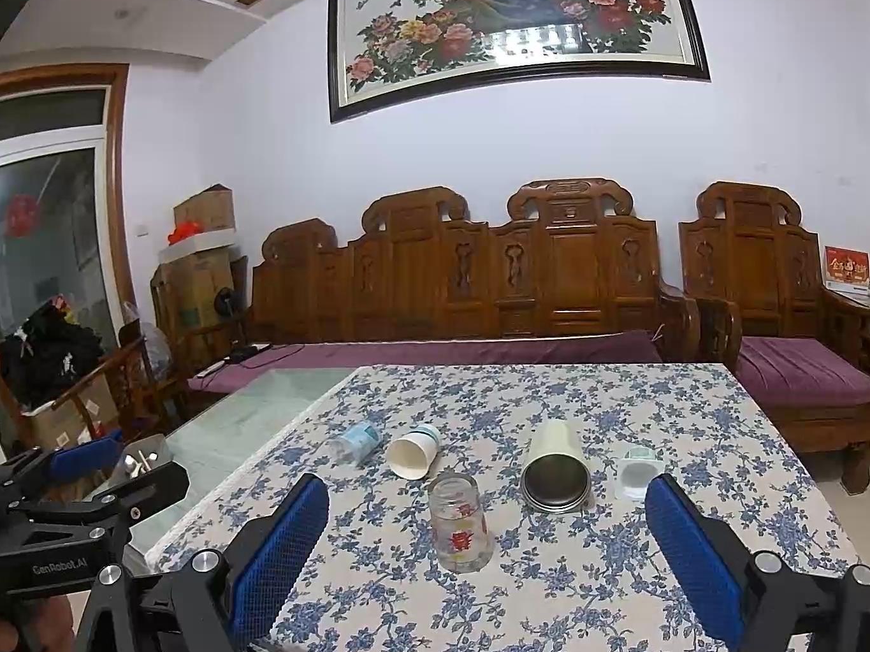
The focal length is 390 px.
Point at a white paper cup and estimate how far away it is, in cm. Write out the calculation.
Location: (412, 453)
Opposite edges: (399, 476), (425, 424)
Size in the image = √((425 - 399)² + (476 - 424)²) = 58 px
Real size ≈ 9.2 cm
Depth = focal length × real size / size in the image = 390 × 9.2 / 58 = 61.9 cm
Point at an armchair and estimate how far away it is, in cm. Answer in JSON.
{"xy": [809, 352], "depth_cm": 109.3}
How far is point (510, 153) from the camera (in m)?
1.510
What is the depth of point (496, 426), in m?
0.722
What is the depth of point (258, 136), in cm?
172.2
